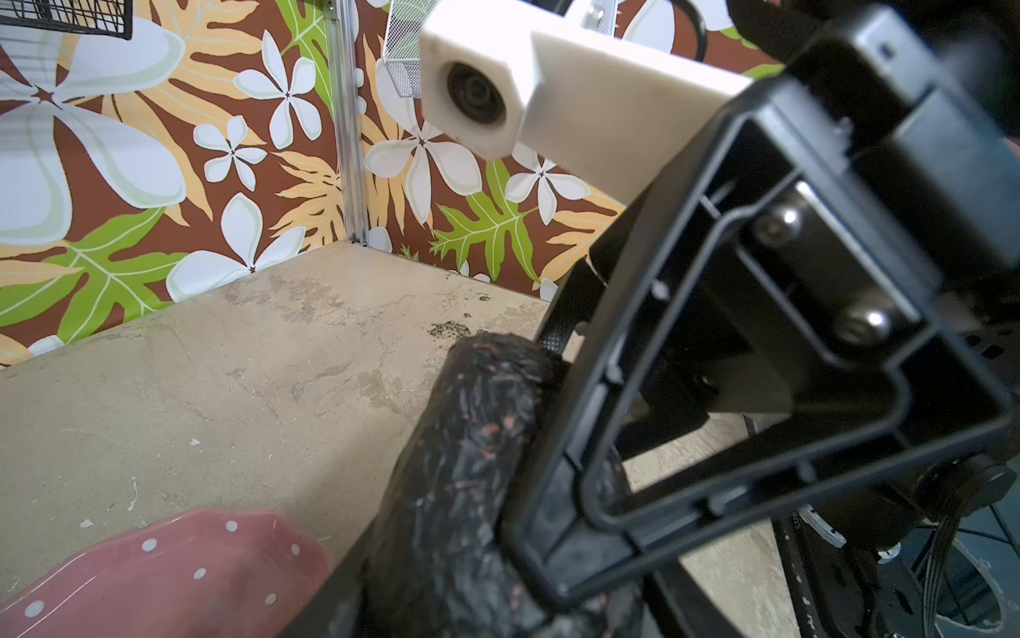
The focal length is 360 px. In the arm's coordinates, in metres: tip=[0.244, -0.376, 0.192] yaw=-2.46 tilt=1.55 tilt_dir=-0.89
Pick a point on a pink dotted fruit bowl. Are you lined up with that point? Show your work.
Pink dotted fruit bowl: pixel (207, 574)
Spot straight below the gripper: (504, 522)
Offset right in the image: about -0.168 m
Offset up in the image: about 0.068 m (as if seen from straight overhead; perspective puts the point's pixel below the landing spot)
Image right, in the arm's axes = (cos(yaw), sin(yaw)) = (cos(-2.46), sin(-2.46)) = (-0.777, -0.630)
Image up, in the arm's axes = (-sin(yaw), cos(yaw)) = (0.630, -0.777)
Move = offset right * image right + offset up * image up = -0.168 * (-0.777, -0.630) + 0.068 * (0.630, -0.777) = (0.173, 0.053) m
Goal = tip + move = (0.244, -0.376) + (0.173, 0.053) = (0.417, -0.323) m
Distance to move = sqrt(0.173^2 + 0.053^2) = 0.181 m
Lined up (within 0.02 m)? 0.181 >= 0.02, so no
